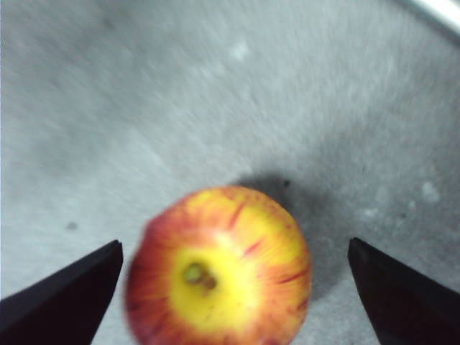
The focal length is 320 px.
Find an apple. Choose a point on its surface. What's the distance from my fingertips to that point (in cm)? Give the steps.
Where the fingertips would meet: pixel (238, 249), depth ~ 12.3 cm
Apple: pixel (219, 269), depth ~ 10.3 cm
Forward = object depth - fingertip depth = 10.3 - 12.3 = -2.0 cm
Right of the fingertips ~ -0.6 cm
Down from the fingertips ~ 0.2 cm
Total distance = sqrt(forward**2 + right**2 + down**2) = sqrt((-2.0)**2 + (-0.6)**2 + 0.2**2) = 2.1 cm
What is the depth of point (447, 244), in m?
0.152
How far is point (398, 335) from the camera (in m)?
0.092
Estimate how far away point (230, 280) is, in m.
0.102
